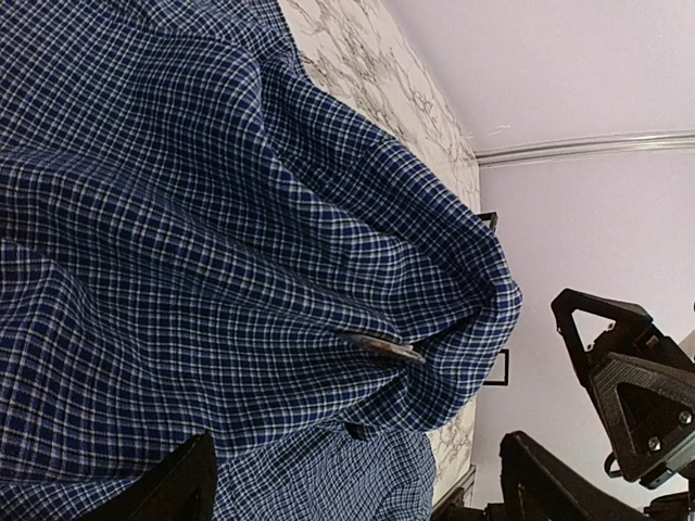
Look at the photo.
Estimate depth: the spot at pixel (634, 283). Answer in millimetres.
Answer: Approx. 615 millimetres
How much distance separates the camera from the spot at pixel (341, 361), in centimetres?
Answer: Approx. 16.4 centimetres
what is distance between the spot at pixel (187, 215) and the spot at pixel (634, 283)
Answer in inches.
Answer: Approx. 32.0 inches
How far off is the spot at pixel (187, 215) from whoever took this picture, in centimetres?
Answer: Approx. 13.4 centimetres
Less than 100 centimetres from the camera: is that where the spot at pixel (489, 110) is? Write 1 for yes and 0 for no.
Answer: 1
